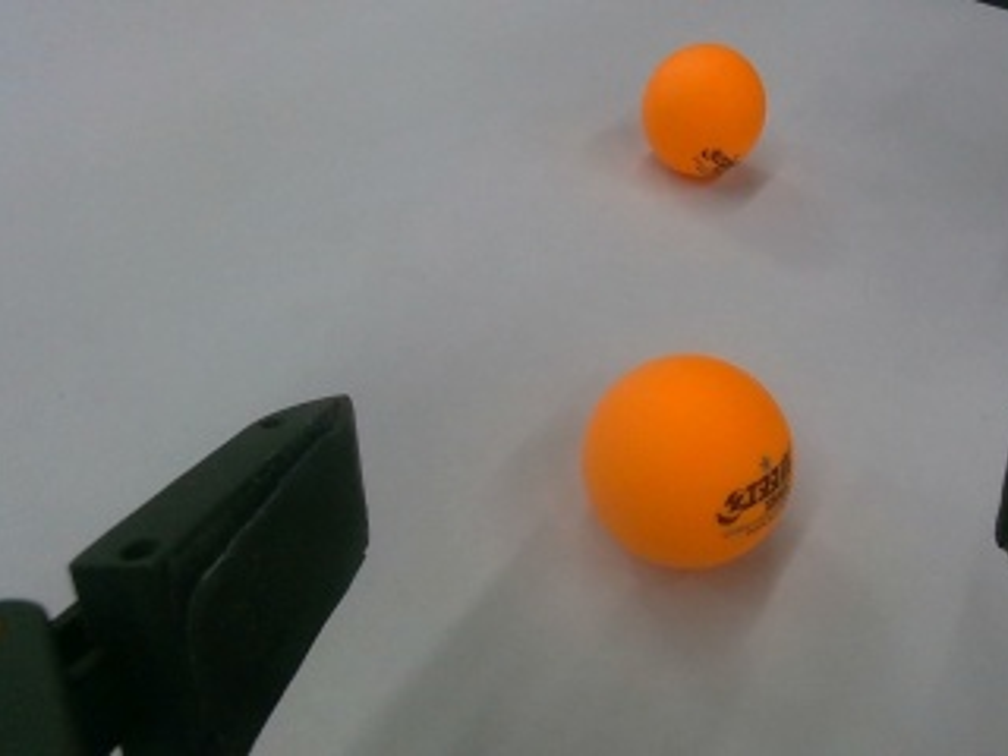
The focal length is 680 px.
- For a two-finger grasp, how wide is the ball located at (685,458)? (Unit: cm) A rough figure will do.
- It measures about 4cm.
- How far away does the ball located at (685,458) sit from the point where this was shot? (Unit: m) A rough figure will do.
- Around 0.11m.
